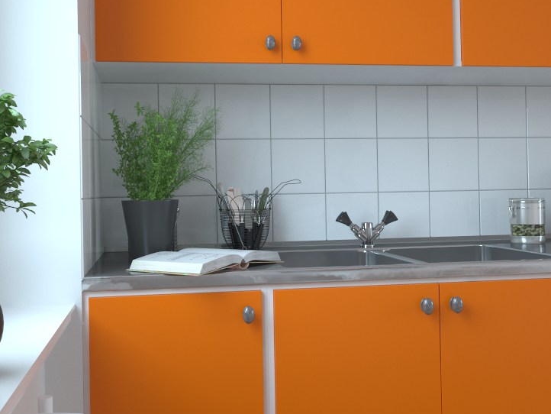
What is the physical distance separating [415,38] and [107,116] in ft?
3.27

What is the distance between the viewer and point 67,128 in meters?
1.51

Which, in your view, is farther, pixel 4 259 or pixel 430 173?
pixel 430 173

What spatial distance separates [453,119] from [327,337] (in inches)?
43.5

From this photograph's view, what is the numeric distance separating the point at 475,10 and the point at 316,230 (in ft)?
2.82

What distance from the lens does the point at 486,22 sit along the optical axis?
2022 mm

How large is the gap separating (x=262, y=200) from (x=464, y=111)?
803 millimetres

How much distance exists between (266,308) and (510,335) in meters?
0.62

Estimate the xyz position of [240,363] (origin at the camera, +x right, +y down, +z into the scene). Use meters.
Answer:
(-0.08, 0.37, 1.59)

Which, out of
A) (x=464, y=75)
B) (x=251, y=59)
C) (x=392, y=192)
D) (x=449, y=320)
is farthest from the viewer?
(x=392, y=192)

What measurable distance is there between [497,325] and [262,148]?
955mm

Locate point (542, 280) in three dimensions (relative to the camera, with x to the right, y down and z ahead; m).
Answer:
(0.67, 0.18, 1.73)

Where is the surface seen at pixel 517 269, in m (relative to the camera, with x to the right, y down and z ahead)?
(0.60, 0.16, 1.71)

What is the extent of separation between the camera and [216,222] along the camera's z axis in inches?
88.5

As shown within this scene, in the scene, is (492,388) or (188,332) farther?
(492,388)

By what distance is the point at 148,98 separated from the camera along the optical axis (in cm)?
220

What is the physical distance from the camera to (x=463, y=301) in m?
1.69

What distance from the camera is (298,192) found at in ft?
7.53

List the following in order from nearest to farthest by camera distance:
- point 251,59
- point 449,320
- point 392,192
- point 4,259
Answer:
point 4,259
point 449,320
point 251,59
point 392,192

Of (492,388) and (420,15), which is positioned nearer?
(492,388)

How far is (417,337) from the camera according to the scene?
1669 millimetres

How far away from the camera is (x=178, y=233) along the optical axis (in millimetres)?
2223

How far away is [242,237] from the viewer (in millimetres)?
2134
